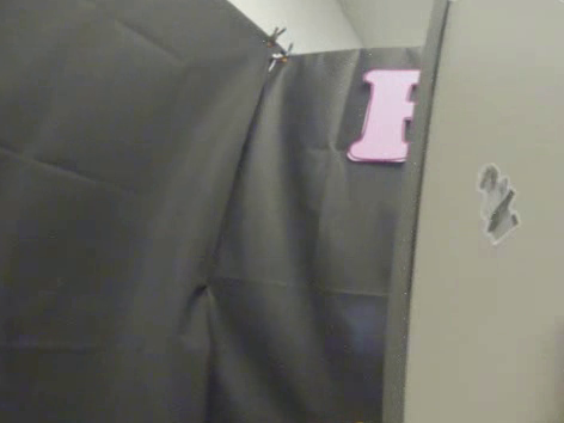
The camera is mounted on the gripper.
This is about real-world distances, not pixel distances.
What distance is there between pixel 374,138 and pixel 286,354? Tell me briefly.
767 mm
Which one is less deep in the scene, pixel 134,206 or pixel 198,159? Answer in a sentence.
The nearer one is pixel 134,206.
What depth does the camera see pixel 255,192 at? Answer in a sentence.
That's 1243 mm.
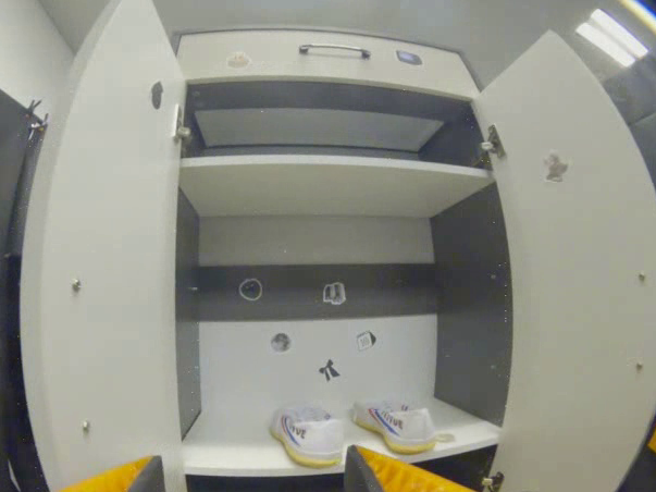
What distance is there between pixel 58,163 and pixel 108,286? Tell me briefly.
117 mm
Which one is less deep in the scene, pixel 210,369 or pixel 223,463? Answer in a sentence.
The nearer one is pixel 223,463.
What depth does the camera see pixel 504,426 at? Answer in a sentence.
That's 445 mm.
